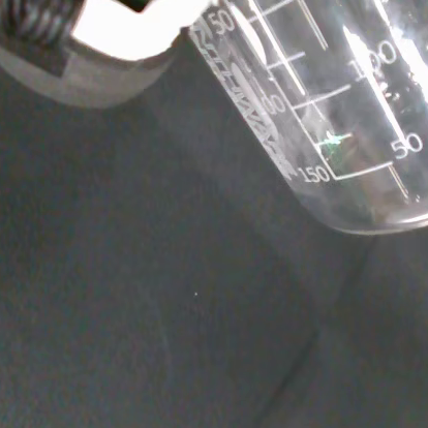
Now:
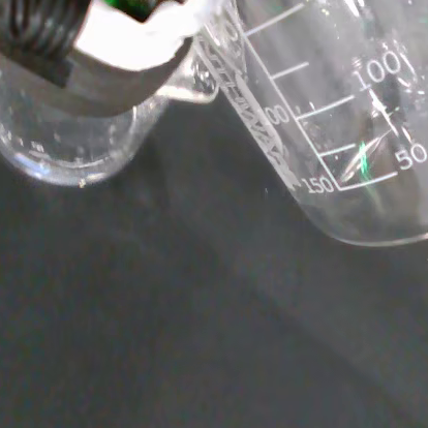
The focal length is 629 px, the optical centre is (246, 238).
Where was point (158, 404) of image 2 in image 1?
[81, 248]
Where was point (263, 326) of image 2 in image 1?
[189, 182]
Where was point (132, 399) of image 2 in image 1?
[56, 241]
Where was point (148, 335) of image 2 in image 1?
[77, 180]
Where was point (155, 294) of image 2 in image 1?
[87, 138]
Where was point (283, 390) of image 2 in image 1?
[199, 244]
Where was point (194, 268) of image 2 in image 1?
[130, 115]
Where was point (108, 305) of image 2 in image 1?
[37, 144]
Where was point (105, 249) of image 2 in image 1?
hidden
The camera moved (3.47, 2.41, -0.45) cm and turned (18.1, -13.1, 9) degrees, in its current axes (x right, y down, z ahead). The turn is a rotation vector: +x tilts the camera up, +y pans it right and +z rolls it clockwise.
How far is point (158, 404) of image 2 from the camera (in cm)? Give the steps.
Same point in image 1: (81, 248)
Lens distortion: small
With the camera's turn undone = (81, 248) rotated by (-18.1, 13.1, -9) degrees = (243, 467)
Shift in x = 243 - 158 = 85 px
Pixels from centre = 243 - 246 = -3 px
Depth = (focal length · move right - pixels from centre · move ahead) / shift = (629 · 3.47 - (-3) · (-0.45)) / 85 = (2182.63 - 1.35) / 85 = 2181.28 / 85 = 25.7 cm
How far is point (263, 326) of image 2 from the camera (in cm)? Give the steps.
Same point in image 1: (189, 182)
Lens distortion: small
With the camera's turn undone = (189, 182) rotated by (-18.1, 13.1, -9) degrees = (342, 382)
Shift in x = 342 - 263 = 79 px
Pixels from centre = 342 - 246 = 96 px
Depth = (focal length · move right - pixels from centre · move ahead) / shift = (629 · 3.47 - 96 · (-0.45)) / 79 = (2182.63 - (-43.2)) / 79 = 2225.83 / 79 = 28.2 cm
